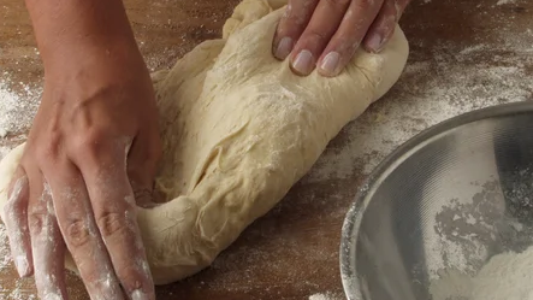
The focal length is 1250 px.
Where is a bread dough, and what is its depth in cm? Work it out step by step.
Position in the image: (238, 135)
Edges: (0, 211), (401, 30)
Size in pixels = √((401 − 0)² + (211 − 30)²) = 440 px
Actual size ≈ 26.0 cm
Depth = focal length × actual size / size in pixels = 1250 × 26.0 / 440 = 73.9 cm
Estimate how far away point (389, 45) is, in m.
0.782
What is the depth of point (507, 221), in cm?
73.8
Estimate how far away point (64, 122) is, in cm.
71.6
